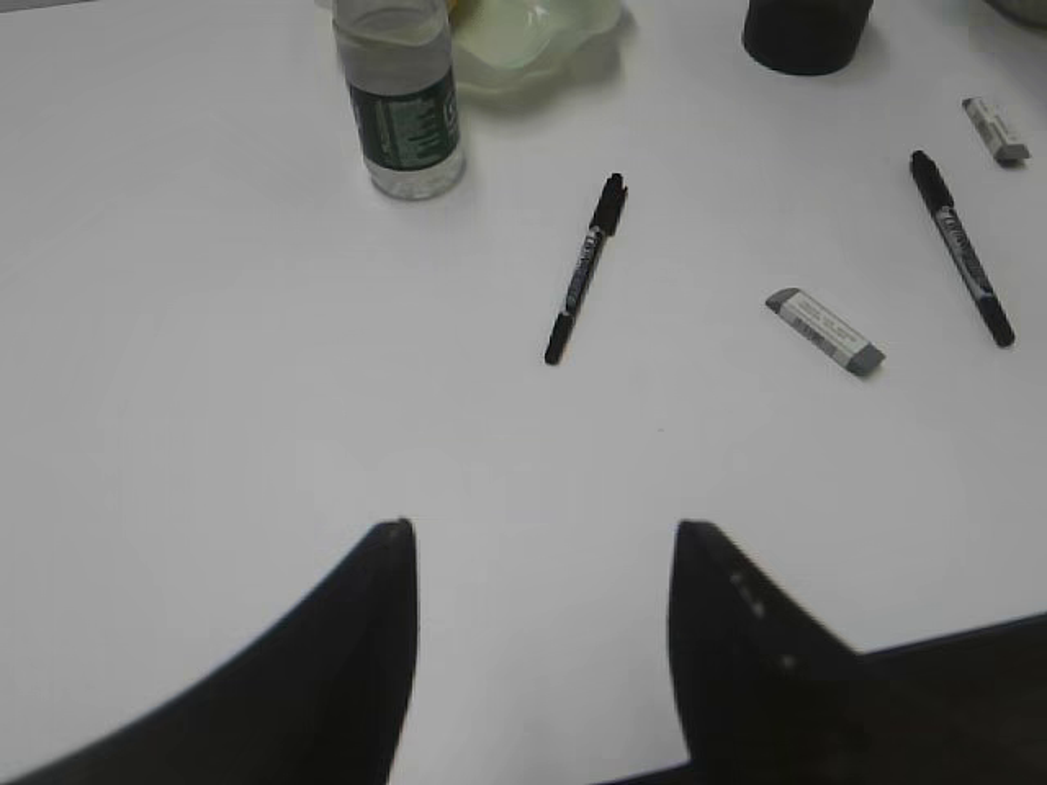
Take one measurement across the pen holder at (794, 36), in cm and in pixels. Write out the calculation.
Real span ~ 7.5 cm
Edges: (743, 37), (859, 37)
Span in the image = 859 - 743 = 116 px
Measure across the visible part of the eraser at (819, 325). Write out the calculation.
Real span ~ 6.2 cm
Edges: (779, 293), (874, 368)
Span in the image = sqrt((874 - 779)**2 + (368 - 293)**2) = 121 px
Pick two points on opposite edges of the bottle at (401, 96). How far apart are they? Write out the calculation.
Real span ~ 5.5 cm
Edges: (352, 102), (453, 91)
Span in the image = sqrt((453 - 352)**2 + (102 - 91)**2) = 102 px
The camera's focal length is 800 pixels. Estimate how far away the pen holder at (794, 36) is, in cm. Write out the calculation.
Distance = focal length * real span / span in the image = 800 * 7.5 / 116 = 51.7 cm
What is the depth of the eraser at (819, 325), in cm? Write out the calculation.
Distance = focal length * real span / span in the image = 800 * 6.2 / 121 = 41.0 cm
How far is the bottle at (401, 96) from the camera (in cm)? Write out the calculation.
Distance = focal length * real span / span in the image = 800 * 5.5 / 102 = 43.1 cm
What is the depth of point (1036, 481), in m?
0.38
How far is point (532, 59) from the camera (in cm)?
51.5
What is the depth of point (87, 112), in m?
0.54
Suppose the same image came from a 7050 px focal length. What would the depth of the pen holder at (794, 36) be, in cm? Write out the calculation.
Distance = focal length * real span / span in the image = 7050 * 7.5 / 116 = 455.8 cm
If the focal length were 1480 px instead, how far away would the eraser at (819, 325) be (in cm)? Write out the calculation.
Distance = focal length * real span / span in the image = 1480 * 6.2 / 121 = 75.8 cm
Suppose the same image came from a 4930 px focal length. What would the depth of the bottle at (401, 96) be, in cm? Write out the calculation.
Distance = focal length * real span / span in the image = 4930 * 5.5 / 102 = 265.8 cm
